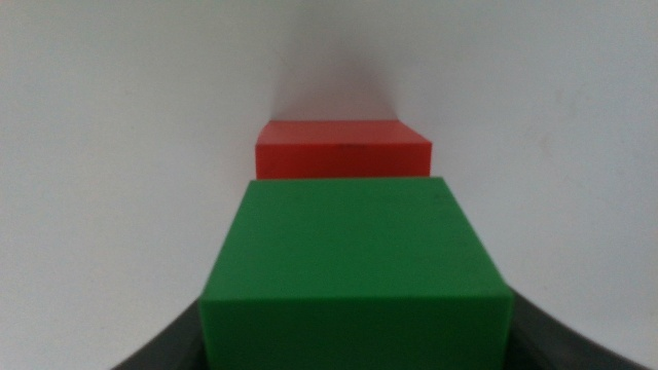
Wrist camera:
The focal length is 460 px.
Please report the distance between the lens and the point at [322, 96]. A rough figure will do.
I'd say 17 centimeters.
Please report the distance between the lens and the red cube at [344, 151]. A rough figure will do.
I'd say 13 centimeters.
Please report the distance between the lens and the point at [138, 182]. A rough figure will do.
I'd say 18 centimeters.
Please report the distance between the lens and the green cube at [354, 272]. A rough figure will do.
I'd say 8 centimeters.
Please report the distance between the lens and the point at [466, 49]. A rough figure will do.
I'd say 17 centimeters.
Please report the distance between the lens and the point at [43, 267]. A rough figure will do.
I'd say 19 centimeters.
